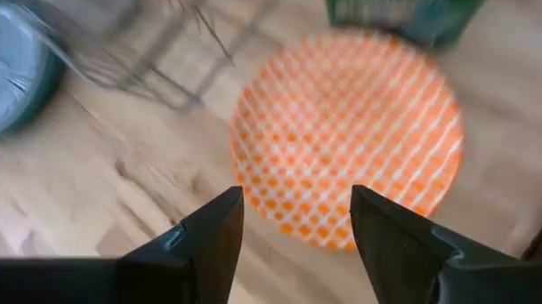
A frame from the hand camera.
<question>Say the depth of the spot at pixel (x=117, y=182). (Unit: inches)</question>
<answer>About 14.5 inches.</answer>
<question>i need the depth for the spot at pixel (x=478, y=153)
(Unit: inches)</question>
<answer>It's roughly 10.6 inches from the lens.</answer>
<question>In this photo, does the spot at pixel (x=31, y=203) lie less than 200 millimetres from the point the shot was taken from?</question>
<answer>nope</answer>
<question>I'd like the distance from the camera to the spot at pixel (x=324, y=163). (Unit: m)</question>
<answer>It's roughly 0.282 metres from the lens.</answer>
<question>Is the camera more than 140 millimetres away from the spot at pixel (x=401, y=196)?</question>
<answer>yep</answer>
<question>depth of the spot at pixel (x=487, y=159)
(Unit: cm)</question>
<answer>Maybe 26.7 centimetres.</answer>
